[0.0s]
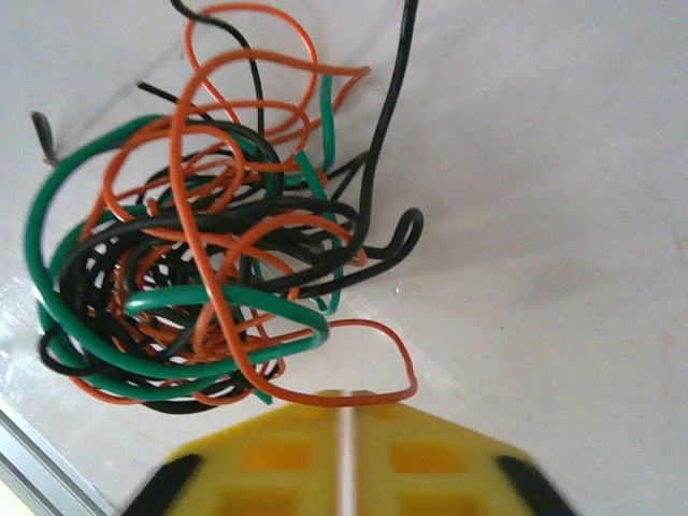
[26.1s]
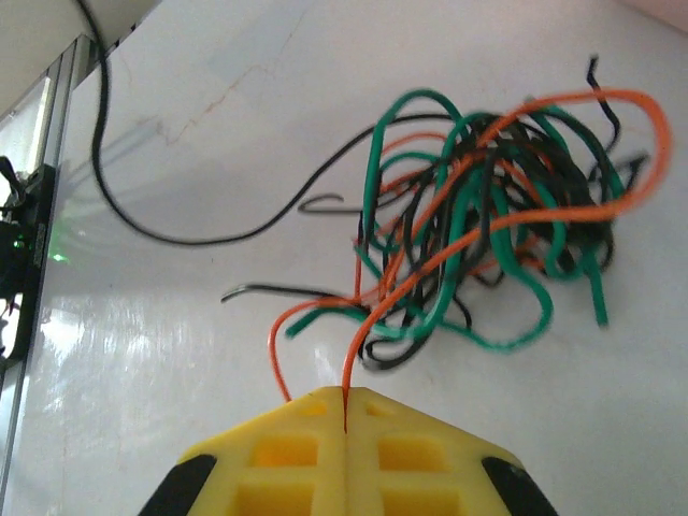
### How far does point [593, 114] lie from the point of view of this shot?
Roughly 5.9in.

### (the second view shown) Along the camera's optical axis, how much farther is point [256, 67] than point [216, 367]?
Roughly 2.9in.

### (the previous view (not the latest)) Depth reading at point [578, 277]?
Roughly 4.4in.

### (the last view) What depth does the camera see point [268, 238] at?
Roughly 8.5in.

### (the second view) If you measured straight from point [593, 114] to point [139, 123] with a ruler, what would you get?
Roughly 12.9in.

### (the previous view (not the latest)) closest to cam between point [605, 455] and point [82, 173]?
Point [605, 455].

